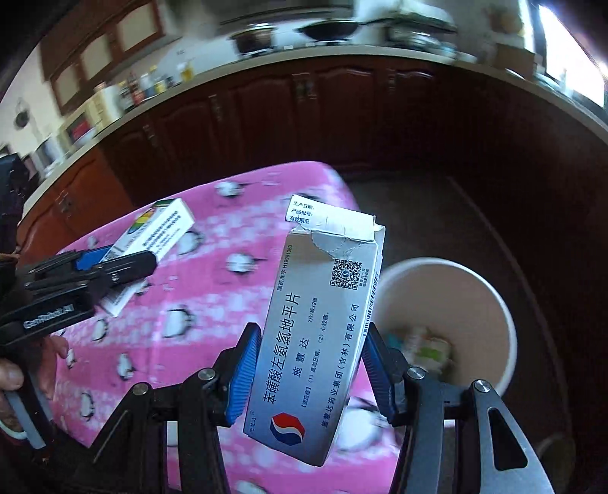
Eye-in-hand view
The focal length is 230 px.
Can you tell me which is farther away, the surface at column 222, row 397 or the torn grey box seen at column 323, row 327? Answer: The torn grey box seen at column 323, row 327
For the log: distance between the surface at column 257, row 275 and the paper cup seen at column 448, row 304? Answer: 367 mm
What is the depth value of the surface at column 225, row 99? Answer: 848 mm
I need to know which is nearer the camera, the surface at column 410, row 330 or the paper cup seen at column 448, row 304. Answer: The paper cup seen at column 448, row 304
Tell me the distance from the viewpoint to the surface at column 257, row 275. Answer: 290 mm
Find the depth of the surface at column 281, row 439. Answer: 87 mm
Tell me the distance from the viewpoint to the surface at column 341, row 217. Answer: 104 mm
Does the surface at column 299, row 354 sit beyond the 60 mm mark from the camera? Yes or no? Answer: Yes
